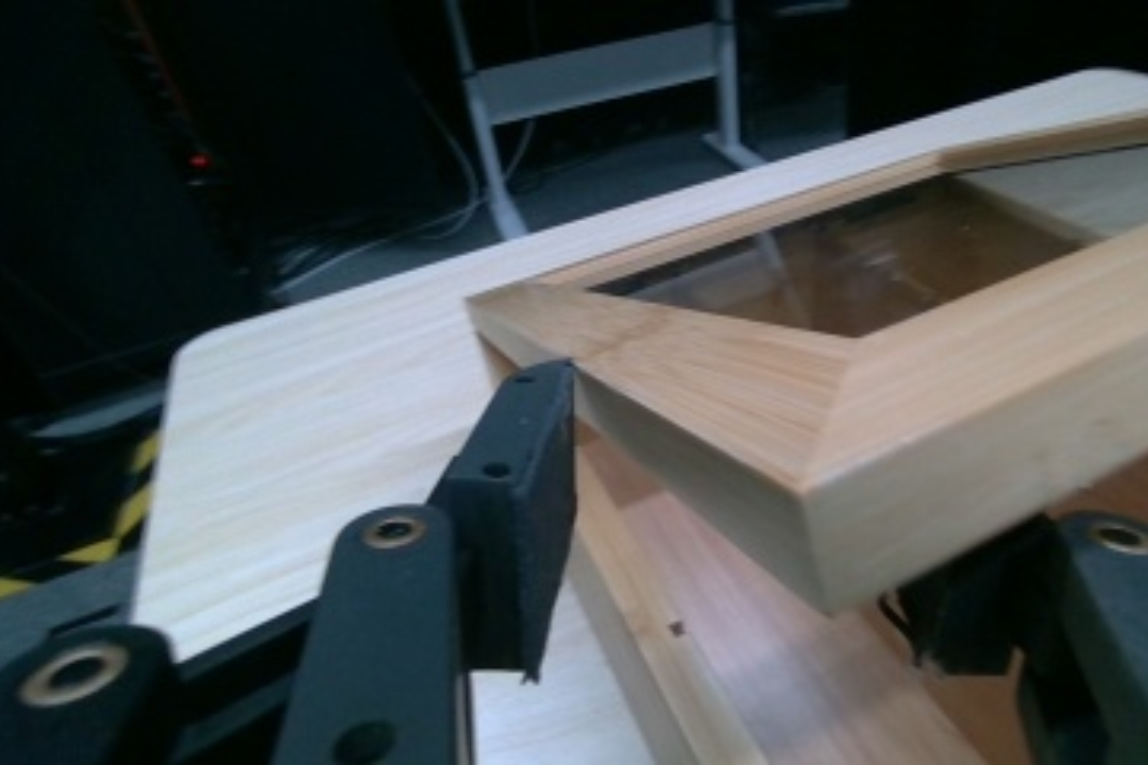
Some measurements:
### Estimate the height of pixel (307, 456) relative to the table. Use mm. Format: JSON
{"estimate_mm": 0}

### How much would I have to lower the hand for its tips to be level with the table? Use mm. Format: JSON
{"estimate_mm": 133}

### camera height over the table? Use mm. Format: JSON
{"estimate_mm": 209}

